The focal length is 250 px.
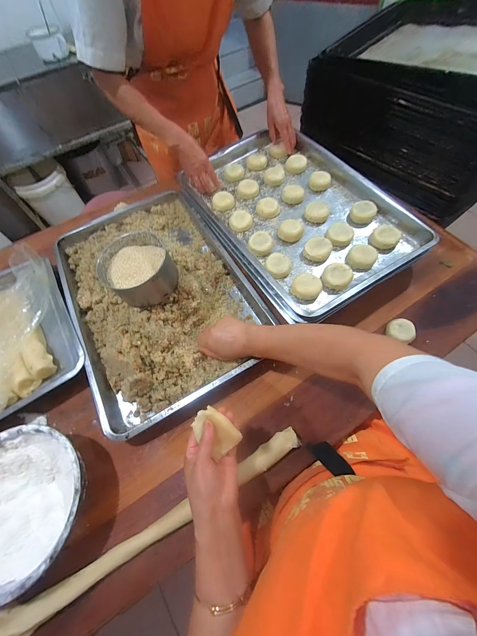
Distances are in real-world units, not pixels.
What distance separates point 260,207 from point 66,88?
129.3 cm

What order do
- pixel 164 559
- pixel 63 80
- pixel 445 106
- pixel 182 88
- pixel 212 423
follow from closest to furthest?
pixel 212 423 < pixel 164 559 < pixel 445 106 < pixel 182 88 < pixel 63 80

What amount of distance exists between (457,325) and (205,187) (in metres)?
0.70

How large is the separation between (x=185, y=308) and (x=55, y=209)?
5.215 feet

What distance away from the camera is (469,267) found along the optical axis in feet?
1.99

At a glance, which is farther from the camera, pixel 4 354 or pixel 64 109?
pixel 64 109

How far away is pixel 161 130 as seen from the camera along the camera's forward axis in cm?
60.0

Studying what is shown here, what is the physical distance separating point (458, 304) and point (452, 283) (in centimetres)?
5.7

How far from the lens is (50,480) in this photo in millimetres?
449

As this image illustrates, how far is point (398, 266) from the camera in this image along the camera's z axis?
49.9 centimetres

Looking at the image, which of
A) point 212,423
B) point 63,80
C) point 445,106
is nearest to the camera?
point 212,423

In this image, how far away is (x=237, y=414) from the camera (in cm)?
48.4

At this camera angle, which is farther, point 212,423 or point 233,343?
point 233,343

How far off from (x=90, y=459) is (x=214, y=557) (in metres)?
0.32

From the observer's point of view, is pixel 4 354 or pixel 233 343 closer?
pixel 233 343

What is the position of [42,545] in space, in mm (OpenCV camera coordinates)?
(-311, 360, 388)

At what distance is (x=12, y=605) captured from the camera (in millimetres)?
372

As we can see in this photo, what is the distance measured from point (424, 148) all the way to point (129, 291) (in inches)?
33.52

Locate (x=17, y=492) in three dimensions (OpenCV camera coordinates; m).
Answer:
(-0.395, 0.310, 0.437)

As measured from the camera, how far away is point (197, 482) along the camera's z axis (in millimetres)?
321

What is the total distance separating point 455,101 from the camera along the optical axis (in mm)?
567

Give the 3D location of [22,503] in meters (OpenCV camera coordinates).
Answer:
(-0.378, 0.325, 0.429)

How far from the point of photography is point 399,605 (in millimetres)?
145
